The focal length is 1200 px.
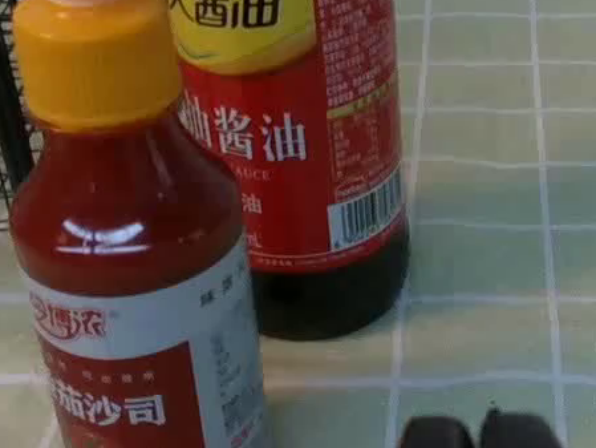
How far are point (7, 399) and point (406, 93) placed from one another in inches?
8.36

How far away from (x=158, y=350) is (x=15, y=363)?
12.3 cm

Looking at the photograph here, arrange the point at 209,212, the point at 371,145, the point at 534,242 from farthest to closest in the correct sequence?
the point at 534,242
the point at 371,145
the point at 209,212

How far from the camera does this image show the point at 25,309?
1.318 feet

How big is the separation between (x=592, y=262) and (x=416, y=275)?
2.33 inches

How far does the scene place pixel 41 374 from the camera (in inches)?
14.75

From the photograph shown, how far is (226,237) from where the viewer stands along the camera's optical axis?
0.271m

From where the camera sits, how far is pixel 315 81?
1.045 feet

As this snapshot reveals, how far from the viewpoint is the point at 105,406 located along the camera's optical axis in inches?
11.01

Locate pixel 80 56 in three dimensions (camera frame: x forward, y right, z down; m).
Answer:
(0.240, -0.042, -0.033)

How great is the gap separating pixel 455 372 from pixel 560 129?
0.146 meters

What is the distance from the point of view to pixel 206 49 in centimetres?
31.4

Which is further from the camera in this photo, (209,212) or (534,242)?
(534,242)

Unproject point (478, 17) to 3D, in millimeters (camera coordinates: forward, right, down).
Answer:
(551, 83, -96)

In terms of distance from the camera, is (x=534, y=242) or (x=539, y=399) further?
(x=534, y=242)

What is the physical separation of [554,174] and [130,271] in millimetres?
224

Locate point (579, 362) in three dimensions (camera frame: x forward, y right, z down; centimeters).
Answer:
(35.4, 8.4, 4.1)

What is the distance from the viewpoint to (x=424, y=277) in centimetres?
39.6

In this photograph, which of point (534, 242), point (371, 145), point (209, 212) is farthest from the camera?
point (534, 242)

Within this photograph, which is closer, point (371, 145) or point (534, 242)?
point (371, 145)

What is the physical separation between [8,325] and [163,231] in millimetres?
153

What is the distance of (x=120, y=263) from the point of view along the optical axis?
25.7cm

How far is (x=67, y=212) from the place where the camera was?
256mm
